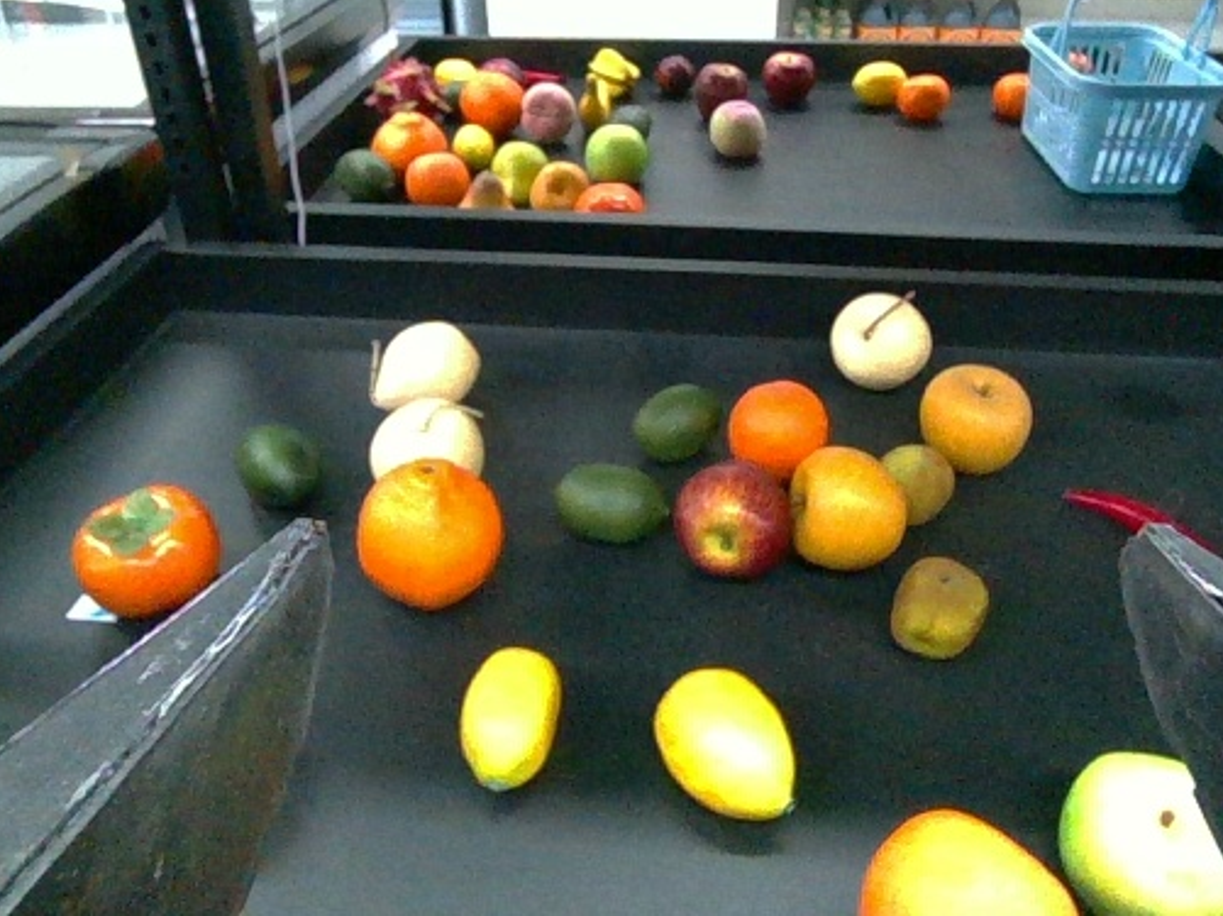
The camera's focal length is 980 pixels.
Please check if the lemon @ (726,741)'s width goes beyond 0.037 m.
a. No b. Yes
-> b.
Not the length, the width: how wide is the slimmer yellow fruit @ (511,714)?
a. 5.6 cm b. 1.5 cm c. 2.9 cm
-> a.
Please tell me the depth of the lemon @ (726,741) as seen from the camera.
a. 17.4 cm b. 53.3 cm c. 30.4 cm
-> b.
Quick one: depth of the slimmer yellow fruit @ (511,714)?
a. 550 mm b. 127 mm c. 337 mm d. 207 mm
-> a.
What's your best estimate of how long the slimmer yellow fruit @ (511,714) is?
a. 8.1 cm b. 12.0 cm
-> a.
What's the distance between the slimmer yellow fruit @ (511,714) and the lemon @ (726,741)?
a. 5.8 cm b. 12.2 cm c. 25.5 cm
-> b.
